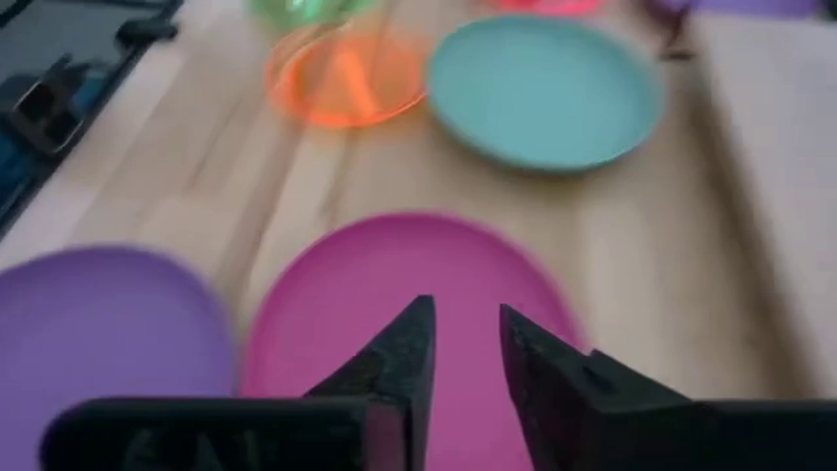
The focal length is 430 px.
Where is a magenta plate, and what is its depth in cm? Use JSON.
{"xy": [402, 255], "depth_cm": 29.3}
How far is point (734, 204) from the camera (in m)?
0.334
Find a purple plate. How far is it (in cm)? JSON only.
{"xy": [114, 329], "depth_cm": 26.3}
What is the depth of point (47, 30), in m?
0.427
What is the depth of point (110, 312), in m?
0.267
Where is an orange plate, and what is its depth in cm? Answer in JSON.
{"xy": [349, 80], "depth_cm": 40.0}
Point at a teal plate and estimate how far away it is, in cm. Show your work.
Pixel: (544, 93)
Opposite edges: (428, 82), (661, 106)
Span in the image = sqrt((661 - 428)**2 + (106 - 82)**2) = 234 px
True span ~ 19.6 cm
Depth = focal length * true span / span in the image = 430 * 19.6 / 234 = 36.0 cm
